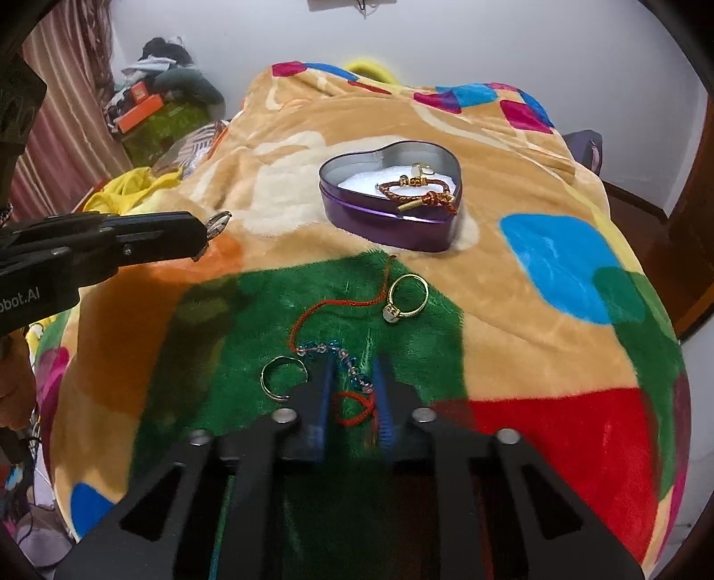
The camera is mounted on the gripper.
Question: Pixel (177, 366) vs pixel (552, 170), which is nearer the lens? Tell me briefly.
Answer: Of pixel (177, 366) and pixel (552, 170), the shallower in depth is pixel (177, 366).

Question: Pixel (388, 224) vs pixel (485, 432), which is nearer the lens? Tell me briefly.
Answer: Of pixel (388, 224) and pixel (485, 432), the shallower in depth is pixel (485, 432).

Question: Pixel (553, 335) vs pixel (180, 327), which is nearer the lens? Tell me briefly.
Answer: Of pixel (553, 335) and pixel (180, 327), the shallower in depth is pixel (553, 335).

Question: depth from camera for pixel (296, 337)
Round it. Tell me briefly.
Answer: The distance between the lens and pixel (296, 337) is 0.13m.

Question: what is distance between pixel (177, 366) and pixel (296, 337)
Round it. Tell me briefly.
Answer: As the crow flies, pixel (177, 366) to pixel (296, 337) is 0.06m.

